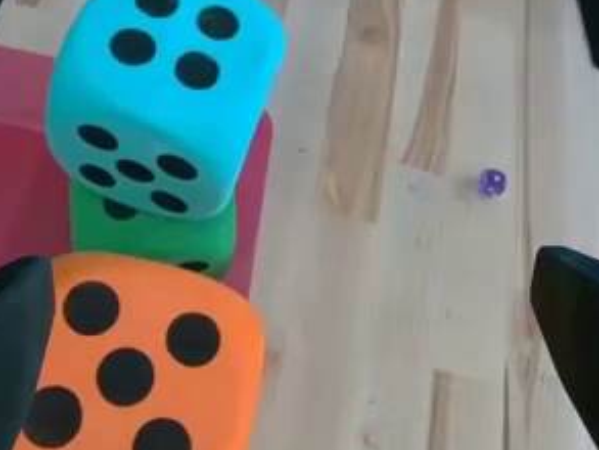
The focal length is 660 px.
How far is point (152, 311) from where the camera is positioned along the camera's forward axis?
205mm

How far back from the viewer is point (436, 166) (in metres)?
0.450

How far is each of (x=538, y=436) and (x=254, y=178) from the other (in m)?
0.217

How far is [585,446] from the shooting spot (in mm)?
400

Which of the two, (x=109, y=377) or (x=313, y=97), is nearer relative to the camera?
(x=109, y=377)

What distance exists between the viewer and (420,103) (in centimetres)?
46.8

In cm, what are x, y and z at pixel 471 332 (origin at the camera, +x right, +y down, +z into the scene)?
(10.1, 6.3, 41.0)

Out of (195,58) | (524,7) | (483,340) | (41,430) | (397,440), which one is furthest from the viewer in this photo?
(524,7)

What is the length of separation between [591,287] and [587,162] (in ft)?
1.384

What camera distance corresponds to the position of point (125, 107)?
23.2cm

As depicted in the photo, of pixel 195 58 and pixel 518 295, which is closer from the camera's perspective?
pixel 195 58

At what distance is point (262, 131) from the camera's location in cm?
36.0

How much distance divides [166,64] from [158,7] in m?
0.027

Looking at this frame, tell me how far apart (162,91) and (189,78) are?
1.1cm

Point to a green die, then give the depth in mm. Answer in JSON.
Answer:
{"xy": [152, 234], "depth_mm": 299}

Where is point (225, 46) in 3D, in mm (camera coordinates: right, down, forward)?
(-29, -69, 251)

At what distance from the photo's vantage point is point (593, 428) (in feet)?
0.325

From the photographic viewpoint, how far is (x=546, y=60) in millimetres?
512
